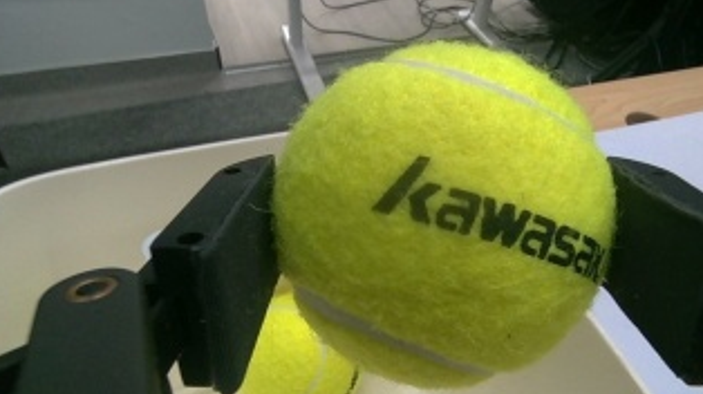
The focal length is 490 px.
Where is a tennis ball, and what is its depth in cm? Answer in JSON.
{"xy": [444, 193], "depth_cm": 6.4}
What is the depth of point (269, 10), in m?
2.023
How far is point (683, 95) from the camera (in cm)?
58.6
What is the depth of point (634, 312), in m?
0.091
